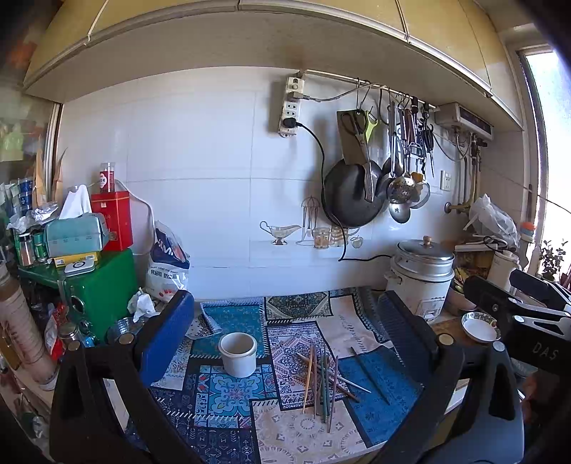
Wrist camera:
### Report the depth difference of the point at column 283, row 233 with respect to the point at column 99, row 230.
[A] 28.1cm
[B] 56.1cm
[C] 19.9cm
[D] 39.7cm
A

### please estimate depth for the point at column 123, row 260
[A] 54.5cm
[B] 99.4cm
A

### Between the point at column 235, row 279 and the point at column 394, row 113, how far is it?
[A] 44.7cm
[B] 79.4cm
B

